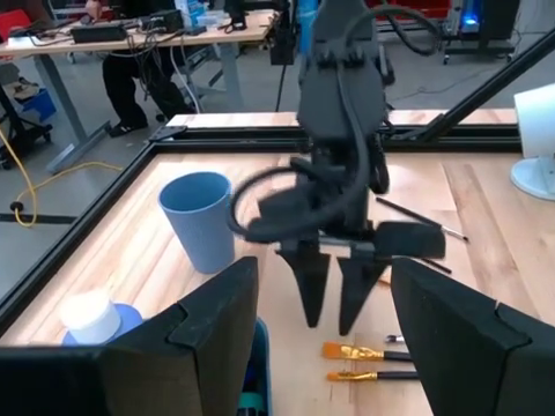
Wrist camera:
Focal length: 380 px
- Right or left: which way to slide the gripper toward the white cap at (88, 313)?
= left
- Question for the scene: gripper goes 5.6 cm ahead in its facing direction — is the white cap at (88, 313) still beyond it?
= yes
